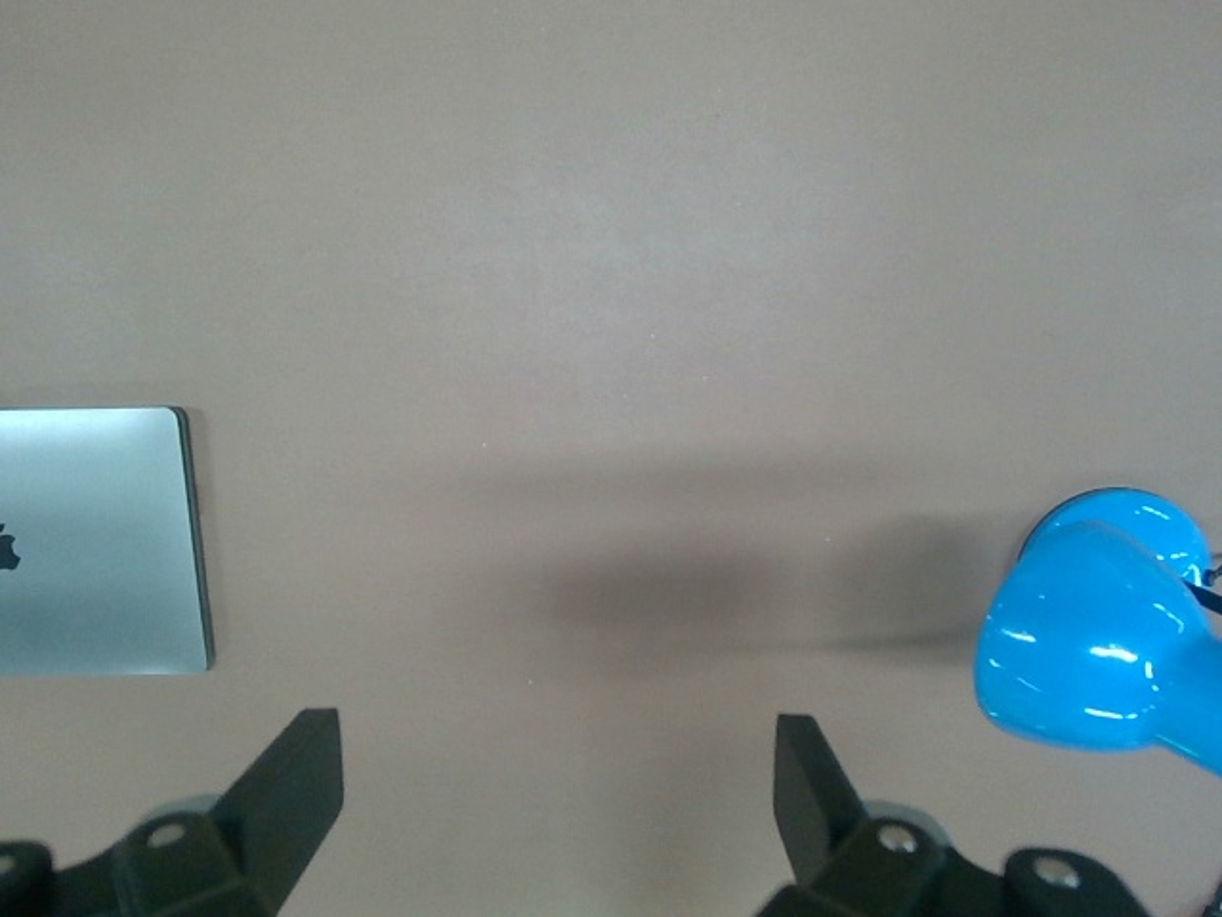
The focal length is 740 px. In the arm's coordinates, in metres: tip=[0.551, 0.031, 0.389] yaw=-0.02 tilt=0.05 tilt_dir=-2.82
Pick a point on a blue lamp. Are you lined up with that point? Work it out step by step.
Blue lamp: at (1096, 650)
Spot straight below the gripper: (620, 471)
Offset right in the picture ≈ 0.219 m
Offset up in the picture ≈ -0.050 m
Picture right, in the arm's axes = (cos(yaw), sin(yaw)) = (cos(-0.02), sin(-0.02)) = (1.000, -0.020)
Picture up, in the arm's axes = (-sin(yaw), cos(yaw)) = (0.020, 1.000)
Move = offset right × picture right + offset up × picture up = 0.219 × (1.000, -0.020) + (-0.050) × (0.020, 1.000) = (0.218, -0.054) m
New position = tip + move = (0.551, 0.031) + (0.218, -0.054) = (0.769, -0.023) m
Length of the move = √(0.218² + (-0.054)²) = 0.225 m
Lined up (within 0.02 m)? 0.225 ≥ 0.02, so no
